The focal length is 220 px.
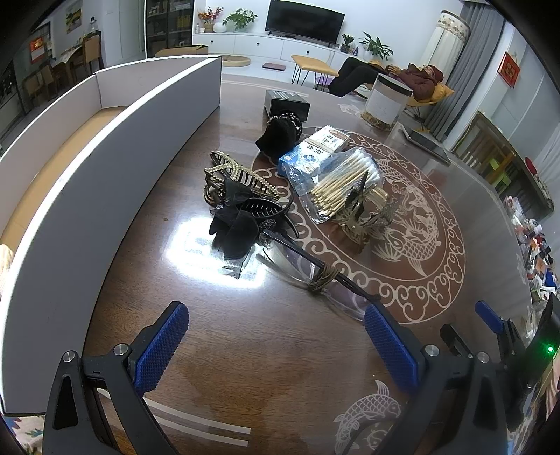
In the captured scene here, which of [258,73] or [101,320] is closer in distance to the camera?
[101,320]

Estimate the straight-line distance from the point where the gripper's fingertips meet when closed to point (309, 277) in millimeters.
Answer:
81

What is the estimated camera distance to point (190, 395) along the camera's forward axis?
0.135 metres

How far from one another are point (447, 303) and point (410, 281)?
7.8 cm

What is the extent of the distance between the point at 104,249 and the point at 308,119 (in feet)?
1.248

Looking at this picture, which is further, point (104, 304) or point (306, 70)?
point (306, 70)

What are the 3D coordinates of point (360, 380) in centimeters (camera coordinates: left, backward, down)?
(-8.0, -16.0, 12.8)

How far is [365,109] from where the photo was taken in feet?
1.314

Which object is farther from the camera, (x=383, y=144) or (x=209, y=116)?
(x=383, y=144)

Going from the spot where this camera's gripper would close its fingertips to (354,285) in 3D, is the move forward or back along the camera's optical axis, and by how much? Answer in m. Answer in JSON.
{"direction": "forward", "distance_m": 0.045}

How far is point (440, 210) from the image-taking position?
303 millimetres

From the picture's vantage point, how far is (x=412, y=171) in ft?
1.118

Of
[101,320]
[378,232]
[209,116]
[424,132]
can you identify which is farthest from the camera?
[424,132]

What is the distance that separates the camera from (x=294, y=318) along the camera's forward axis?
18.2 centimetres

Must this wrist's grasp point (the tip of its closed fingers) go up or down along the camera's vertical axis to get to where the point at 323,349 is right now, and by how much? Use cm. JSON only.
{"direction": "down", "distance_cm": 6.0}

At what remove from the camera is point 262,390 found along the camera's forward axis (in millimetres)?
148

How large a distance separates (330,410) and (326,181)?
23.9cm

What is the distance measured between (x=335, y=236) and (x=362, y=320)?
0.096m

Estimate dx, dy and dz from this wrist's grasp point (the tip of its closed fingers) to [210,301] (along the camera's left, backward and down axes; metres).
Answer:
(0.055, -0.047, 0.017)

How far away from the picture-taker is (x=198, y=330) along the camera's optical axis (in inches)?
6.45

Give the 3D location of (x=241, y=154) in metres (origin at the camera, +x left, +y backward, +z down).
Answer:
(0.045, -0.274, -0.119)

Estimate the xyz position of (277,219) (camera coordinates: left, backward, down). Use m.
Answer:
(-0.003, -0.208, -0.022)

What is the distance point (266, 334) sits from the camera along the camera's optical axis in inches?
6.79

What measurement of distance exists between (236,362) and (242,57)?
9.895ft

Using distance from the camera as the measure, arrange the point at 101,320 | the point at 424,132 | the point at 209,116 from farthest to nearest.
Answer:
the point at 424,132, the point at 209,116, the point at 101,320

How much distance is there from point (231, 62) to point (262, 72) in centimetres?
42.5

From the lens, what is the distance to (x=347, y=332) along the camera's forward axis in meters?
0.182
